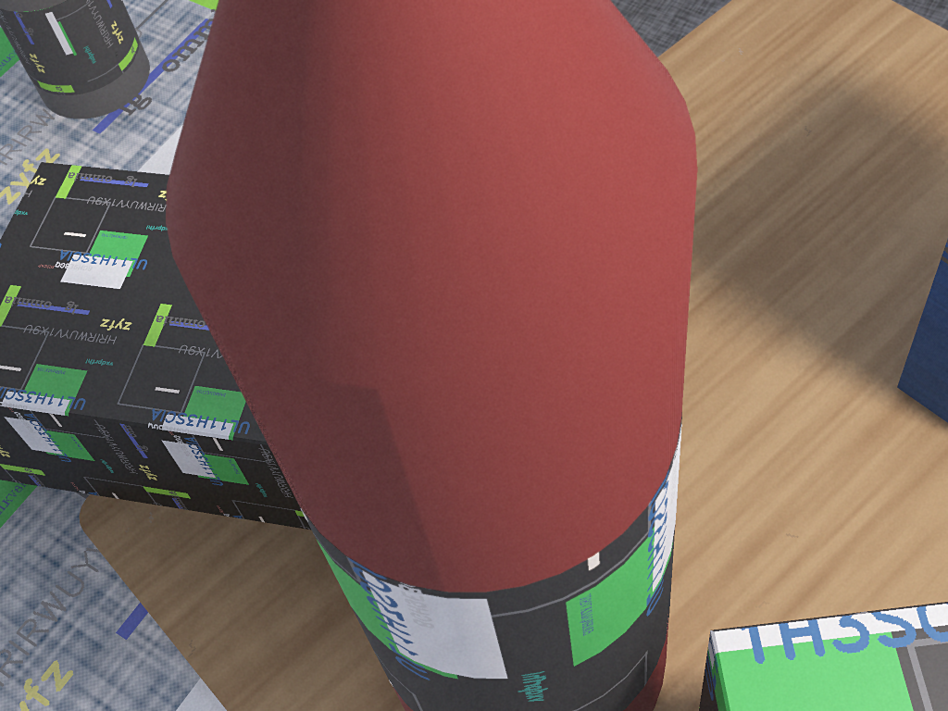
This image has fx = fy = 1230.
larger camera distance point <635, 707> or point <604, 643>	point <635, 707>
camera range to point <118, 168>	0.536 m
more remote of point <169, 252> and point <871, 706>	point <169, 252>
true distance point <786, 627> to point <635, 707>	0.071 m
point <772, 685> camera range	0.290 m
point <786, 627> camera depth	0.297 m
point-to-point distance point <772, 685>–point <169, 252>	0.246 m
